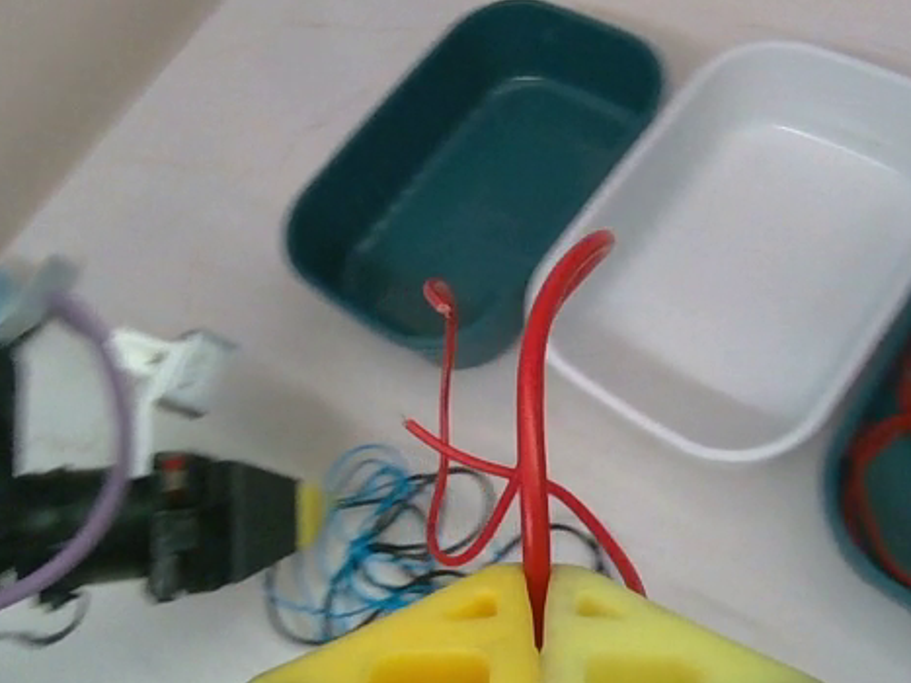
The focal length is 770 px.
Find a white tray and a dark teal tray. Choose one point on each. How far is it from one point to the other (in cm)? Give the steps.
White tray: pixel (781, 207), depth ≈ 46.9 cm
Dark teal tray: pixel (475, 164), depth ≈ 53.8 cm
Offset in the image plane ≈ 19.7 cm
Depth offset = 53.8 - 46.9 = 6.9 cm
Total distance = √(offset in the image plane² + depth offset²) = √(19.7² + 6.9²) = 20.9 cm
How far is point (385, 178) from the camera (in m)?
0.518
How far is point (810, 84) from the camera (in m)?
0.455
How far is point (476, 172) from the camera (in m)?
0.534
